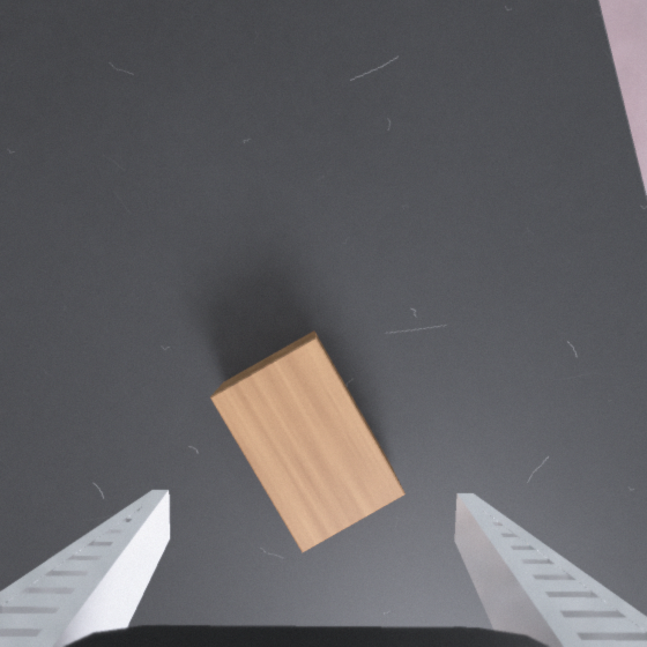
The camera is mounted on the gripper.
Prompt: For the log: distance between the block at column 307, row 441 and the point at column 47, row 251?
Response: ~130 mm

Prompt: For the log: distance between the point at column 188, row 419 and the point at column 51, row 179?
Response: ~111 mm

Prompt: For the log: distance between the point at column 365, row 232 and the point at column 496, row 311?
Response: ~64 mm

